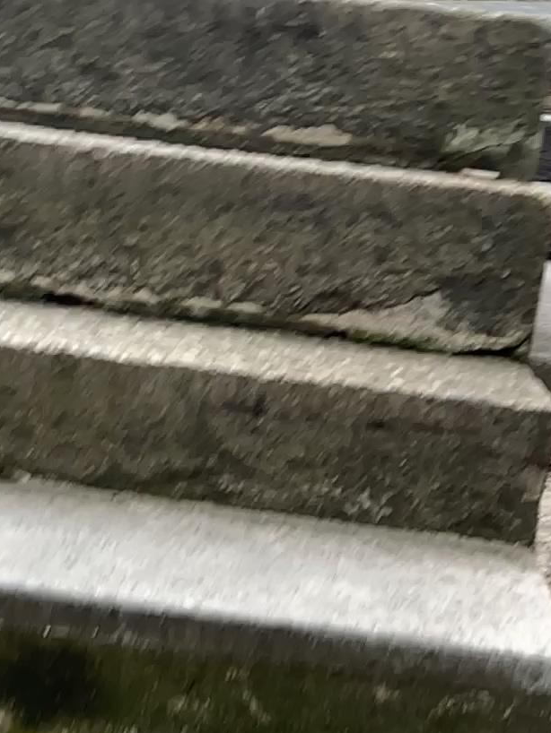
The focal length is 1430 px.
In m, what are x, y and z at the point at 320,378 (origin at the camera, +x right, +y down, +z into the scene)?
(0.04, 0.01, 1.43)

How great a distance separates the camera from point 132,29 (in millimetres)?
1865

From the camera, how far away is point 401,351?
1.62 meters

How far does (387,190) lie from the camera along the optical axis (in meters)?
1.66

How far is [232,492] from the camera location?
1.43 metres

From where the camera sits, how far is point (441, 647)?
3.88ft

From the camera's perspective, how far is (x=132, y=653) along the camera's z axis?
119 centimetres

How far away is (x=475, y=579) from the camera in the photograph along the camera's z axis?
1297 millimetres

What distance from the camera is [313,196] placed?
5.44ft

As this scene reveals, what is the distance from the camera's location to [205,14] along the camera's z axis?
6.14 ft

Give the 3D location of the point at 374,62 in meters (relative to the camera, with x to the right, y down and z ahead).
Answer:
(0.12, -0.37, 1.85)
